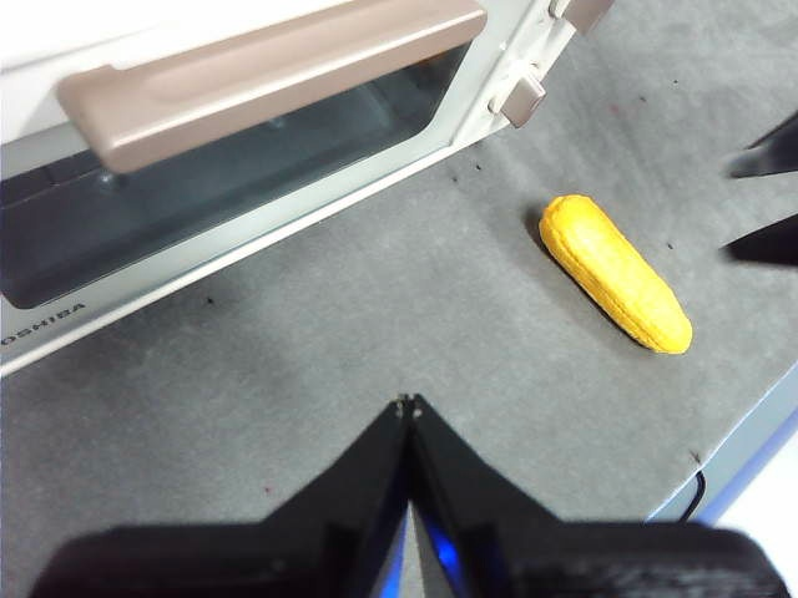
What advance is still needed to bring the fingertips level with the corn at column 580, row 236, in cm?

27.0 centimetres.

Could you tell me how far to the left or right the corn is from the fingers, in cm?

Something like 11.5 centimetres to the right.

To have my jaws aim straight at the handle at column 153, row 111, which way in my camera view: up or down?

Up.

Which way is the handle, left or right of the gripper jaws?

For the handle, it's left.

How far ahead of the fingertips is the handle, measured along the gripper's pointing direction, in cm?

About 5.0 centimetres.

